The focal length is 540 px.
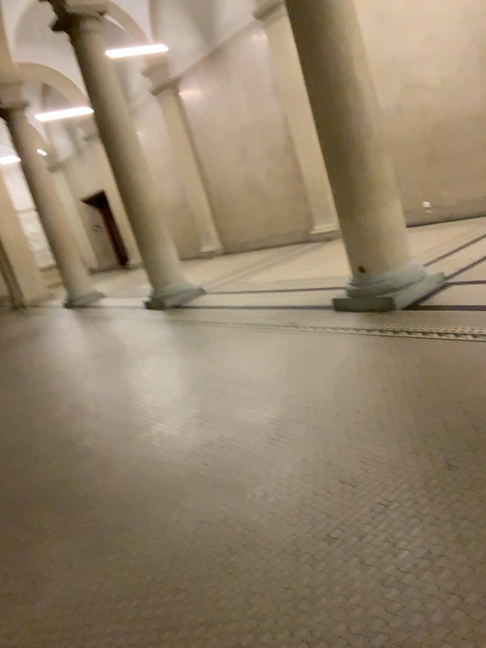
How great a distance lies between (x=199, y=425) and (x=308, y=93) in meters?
2.85

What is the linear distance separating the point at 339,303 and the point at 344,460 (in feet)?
8.42

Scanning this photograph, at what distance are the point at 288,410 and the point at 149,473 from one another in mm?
843

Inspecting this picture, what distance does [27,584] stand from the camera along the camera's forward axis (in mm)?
2145

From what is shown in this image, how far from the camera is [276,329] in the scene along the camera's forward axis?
475 centimetres

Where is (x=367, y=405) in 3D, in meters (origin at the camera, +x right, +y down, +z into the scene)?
(0.66, 0.47, 2.86)

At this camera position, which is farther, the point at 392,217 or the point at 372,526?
the point at 392,217

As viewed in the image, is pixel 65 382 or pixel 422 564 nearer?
pixel 422 564

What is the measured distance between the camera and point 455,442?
2.29 meters

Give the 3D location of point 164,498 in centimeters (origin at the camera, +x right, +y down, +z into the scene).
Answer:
(-36, 84, 249)

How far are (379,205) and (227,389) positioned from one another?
215 cm

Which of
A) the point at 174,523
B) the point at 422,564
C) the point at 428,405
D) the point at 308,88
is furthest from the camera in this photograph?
the point at 308,88

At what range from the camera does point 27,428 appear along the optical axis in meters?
3.94

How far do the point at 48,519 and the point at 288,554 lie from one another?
131 centimetres

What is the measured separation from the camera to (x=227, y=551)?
2002 mm

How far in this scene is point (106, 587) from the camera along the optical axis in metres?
2.00

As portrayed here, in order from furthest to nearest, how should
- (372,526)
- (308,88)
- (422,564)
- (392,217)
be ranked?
1. (392,217)
2. (308,88)
3. (372,526)
4. (422,564)

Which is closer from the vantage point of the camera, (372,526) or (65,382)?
(372,526)

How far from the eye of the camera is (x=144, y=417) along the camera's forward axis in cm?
359

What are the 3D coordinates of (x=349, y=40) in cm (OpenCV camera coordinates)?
(86, -222, 433)

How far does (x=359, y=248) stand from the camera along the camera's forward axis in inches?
185

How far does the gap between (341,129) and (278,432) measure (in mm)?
2748

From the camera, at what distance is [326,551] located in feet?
6.10
